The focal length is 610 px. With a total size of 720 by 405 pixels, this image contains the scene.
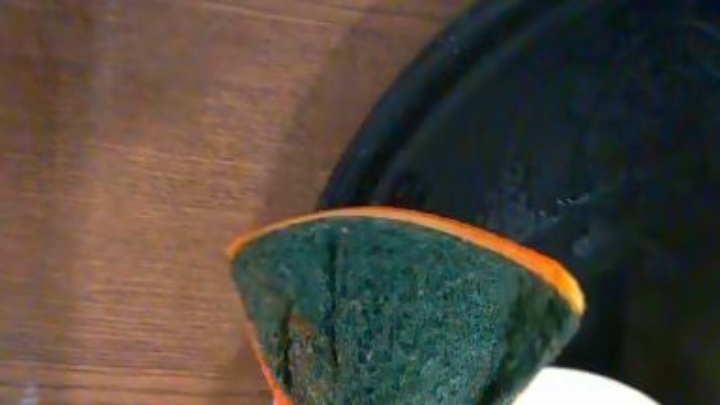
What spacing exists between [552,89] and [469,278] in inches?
5.76

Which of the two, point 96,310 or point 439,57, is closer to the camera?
point 439,57

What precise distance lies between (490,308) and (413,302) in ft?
0.04

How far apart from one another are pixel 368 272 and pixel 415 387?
0.02 meters

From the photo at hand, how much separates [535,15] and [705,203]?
0.10m

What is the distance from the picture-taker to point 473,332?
9.4 centimetres

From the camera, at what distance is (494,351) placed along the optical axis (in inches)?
3.71

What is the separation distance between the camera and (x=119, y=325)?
0.750 feet

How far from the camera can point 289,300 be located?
0.318 ft

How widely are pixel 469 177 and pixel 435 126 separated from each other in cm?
2.2

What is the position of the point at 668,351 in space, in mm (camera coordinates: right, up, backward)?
(121, -58, -230)

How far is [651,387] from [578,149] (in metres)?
0.10

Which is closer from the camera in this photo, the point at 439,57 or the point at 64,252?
the point at 439,57

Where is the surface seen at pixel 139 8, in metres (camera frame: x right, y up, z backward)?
(-0.077, 0.068, -0.222)

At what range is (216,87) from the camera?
0.22m

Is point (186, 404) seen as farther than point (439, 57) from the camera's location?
Yes

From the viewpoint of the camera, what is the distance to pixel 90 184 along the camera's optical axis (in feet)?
0.74

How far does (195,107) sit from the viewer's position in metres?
0.22

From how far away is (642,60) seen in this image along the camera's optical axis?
22.2cm

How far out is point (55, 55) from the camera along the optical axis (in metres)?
0.22

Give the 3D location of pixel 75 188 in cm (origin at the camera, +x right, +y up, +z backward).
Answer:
(-10.3, 0.5, -22.5)
